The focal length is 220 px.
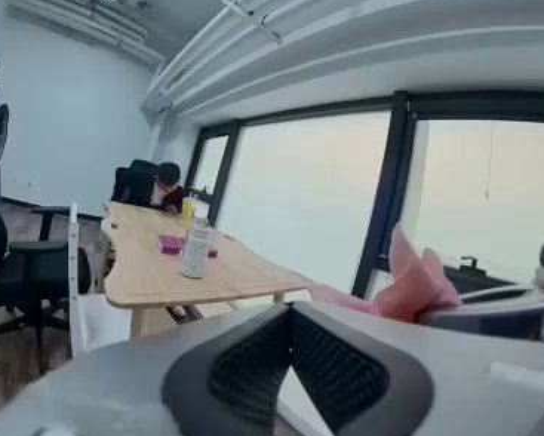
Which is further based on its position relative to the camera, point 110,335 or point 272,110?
point 272,110

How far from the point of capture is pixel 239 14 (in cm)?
88.6

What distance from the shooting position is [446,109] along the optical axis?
82.1 cm

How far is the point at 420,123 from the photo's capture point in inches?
37.38

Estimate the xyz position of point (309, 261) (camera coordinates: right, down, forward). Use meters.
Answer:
(0.234, 0.282, 1.419)

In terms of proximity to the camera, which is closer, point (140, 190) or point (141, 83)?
point (140, 190)

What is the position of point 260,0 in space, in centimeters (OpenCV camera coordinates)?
(-7.2, -109.2, 81.9)

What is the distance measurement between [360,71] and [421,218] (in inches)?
31.21

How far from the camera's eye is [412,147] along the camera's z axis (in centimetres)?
95.3

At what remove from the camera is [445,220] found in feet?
2.849

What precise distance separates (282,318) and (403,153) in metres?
1.139

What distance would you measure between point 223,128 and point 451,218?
7.455ft

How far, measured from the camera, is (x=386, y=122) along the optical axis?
111.7 cm

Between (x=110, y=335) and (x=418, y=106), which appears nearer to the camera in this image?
(x=110, y=335)

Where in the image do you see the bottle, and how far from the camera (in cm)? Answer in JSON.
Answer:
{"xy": [197, 248], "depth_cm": 68.9}

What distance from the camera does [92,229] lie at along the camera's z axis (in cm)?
269.5

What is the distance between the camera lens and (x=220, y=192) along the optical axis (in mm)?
2193

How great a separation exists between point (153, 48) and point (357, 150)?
3.508 metres

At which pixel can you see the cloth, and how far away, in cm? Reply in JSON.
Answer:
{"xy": [414, 282], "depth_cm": 14.1}
